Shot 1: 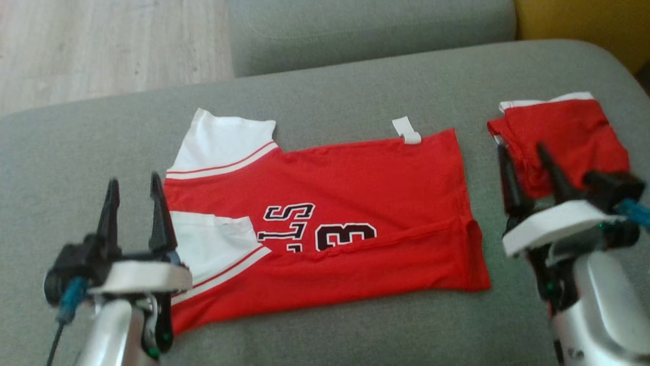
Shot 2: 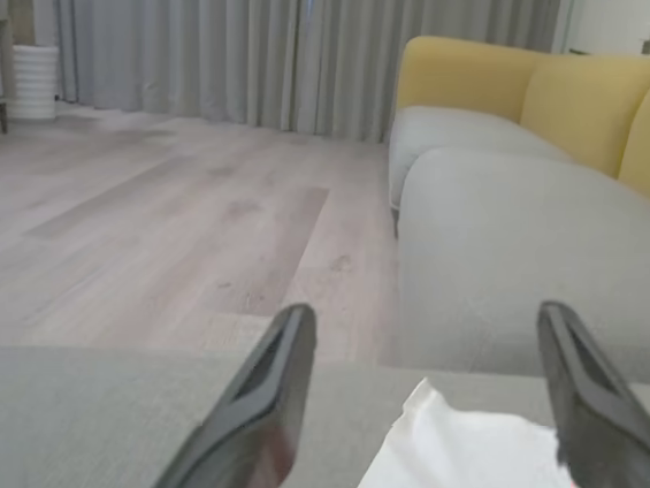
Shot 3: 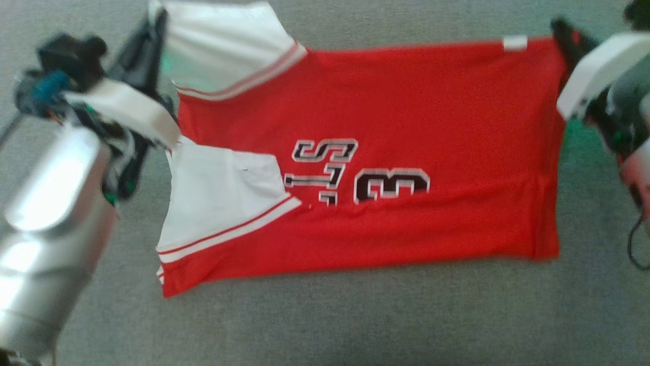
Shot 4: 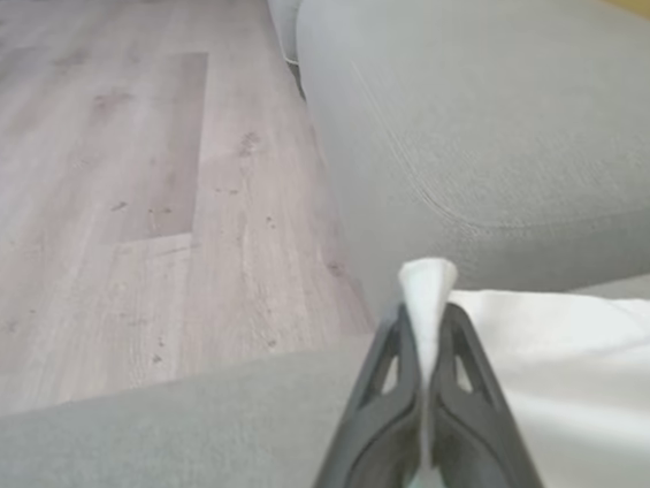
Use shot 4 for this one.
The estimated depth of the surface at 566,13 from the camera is three feet.
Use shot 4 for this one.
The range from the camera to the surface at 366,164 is two feet.
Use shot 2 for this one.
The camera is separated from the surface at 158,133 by ten feet.
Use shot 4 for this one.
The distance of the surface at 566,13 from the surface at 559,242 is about two feet.
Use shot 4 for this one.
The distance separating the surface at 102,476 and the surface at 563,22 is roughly three feet.
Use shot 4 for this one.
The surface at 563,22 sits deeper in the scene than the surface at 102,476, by two feet.
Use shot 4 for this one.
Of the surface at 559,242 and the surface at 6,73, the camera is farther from the surface at 6,73.
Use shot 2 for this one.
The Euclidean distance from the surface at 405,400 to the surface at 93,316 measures three feet.
